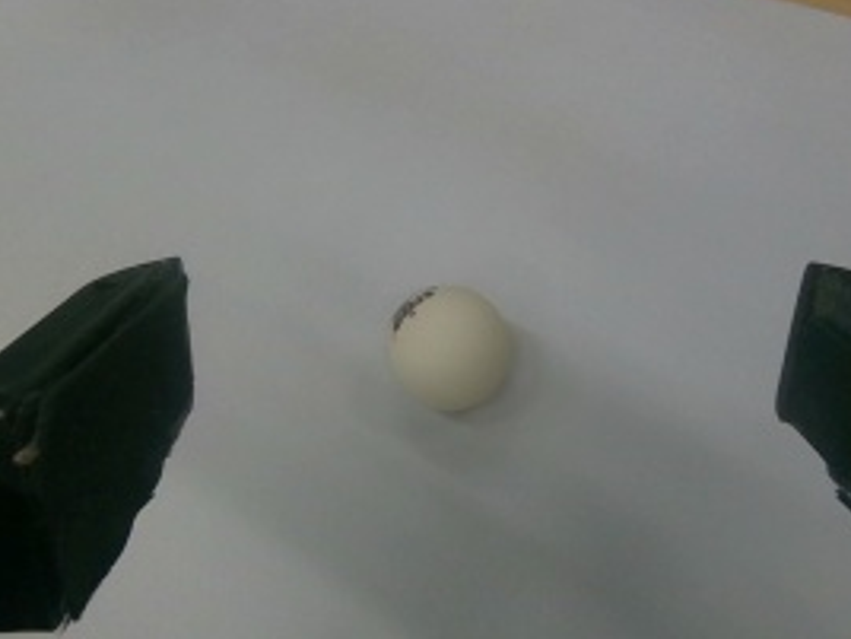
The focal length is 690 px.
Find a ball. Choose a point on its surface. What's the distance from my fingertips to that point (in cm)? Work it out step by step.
Where the fingertips would meet: at (469, 297), depth ≈ 11.2 cm
Ball: at (452, 348), depth ≈ 20.8 cm
Forward = object depth − fingertip depth = 20.8 − 11.2 = 9.6 cm
Right of the fingertips ≈ 0.2 cm
Down from the fingertips ≈ 2.1 cm
Straight-line distance = √(forward² + right² + down²) = √(9.6² + 0.2² + 2.1²) = 9.8 cm
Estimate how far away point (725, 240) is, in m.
0.268
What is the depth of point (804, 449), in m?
0.220
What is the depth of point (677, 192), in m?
0.283
